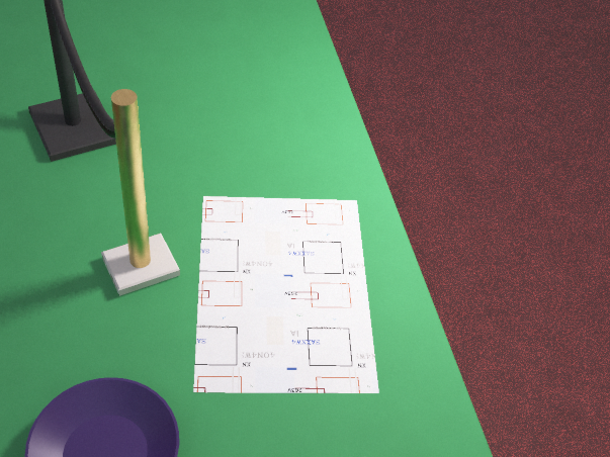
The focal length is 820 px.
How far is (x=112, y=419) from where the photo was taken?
0.883m

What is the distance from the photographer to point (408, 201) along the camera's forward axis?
2.081 metres

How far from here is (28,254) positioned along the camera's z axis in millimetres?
1020

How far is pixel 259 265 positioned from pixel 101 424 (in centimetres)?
27.9

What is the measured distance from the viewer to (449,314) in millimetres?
1864

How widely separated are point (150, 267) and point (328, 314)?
226 mm

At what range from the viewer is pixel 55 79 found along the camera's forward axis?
4.050 feet

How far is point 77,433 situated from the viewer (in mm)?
869

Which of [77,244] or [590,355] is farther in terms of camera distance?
[590,355]

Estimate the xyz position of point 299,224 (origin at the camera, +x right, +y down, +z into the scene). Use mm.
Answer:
(-7, -5, 1090)

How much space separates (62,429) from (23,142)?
1.492 ft

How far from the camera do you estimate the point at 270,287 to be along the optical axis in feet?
3.344

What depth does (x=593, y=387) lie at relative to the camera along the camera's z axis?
5.817 feet

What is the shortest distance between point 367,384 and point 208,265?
251 mm

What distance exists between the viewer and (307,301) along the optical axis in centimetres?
101.0

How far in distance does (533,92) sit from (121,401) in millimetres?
1854

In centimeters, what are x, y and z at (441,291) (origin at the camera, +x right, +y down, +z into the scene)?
(31.8, 14.7, 190.5)

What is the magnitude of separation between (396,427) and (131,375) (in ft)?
0.991

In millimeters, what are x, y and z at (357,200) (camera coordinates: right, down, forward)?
(73, -38, 1129)
